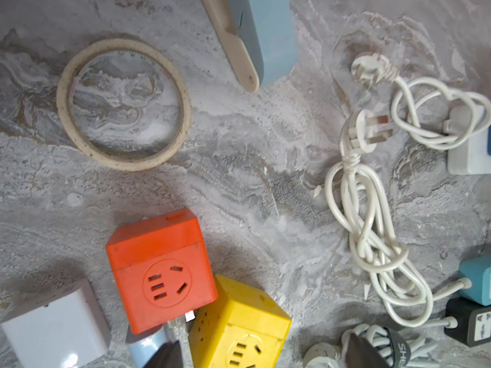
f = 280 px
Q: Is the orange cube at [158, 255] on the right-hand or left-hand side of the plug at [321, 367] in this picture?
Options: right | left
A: left
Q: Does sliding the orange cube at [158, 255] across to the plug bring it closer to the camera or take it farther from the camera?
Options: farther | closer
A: farther
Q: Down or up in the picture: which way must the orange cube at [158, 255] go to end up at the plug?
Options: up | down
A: down
